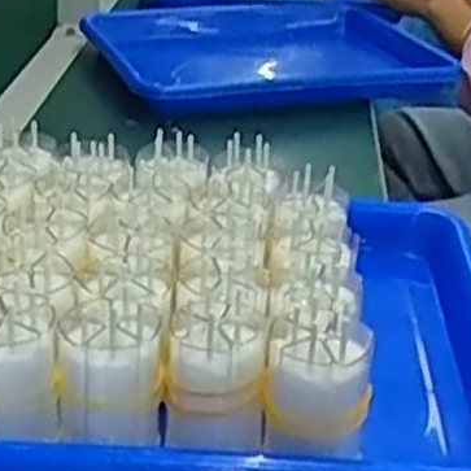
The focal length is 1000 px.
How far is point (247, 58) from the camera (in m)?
1.062
